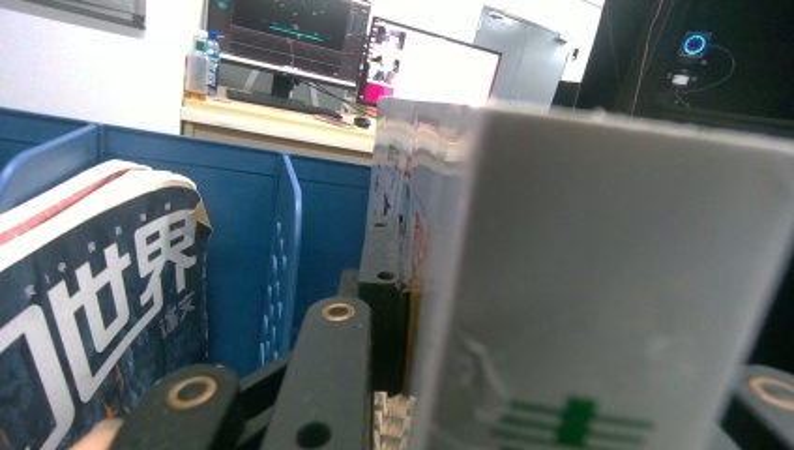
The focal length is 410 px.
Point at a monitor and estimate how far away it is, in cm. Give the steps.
Pixel: (422, 66)
Opposite edges: (365, 58), (489, 94)
Apparent size = sqrt((489 - 365)^2 + (94 - 58)^2) = 129 px
Physical size: about 60.3 cm
Depth = focal length * physical size / apparent size = 410 * 60.3 / 129 = 191.7 cm
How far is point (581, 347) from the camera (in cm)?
5.2
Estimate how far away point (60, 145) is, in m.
0.144
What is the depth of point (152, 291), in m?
0.166
